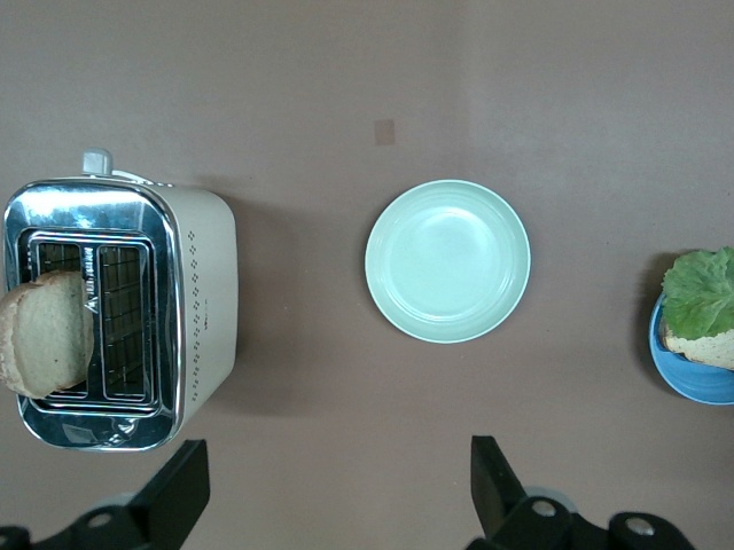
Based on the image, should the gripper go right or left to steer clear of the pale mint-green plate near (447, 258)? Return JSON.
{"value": "left"}
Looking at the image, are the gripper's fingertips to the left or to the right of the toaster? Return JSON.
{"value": "right"}
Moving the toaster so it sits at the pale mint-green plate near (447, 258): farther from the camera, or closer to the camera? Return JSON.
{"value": "farther"}
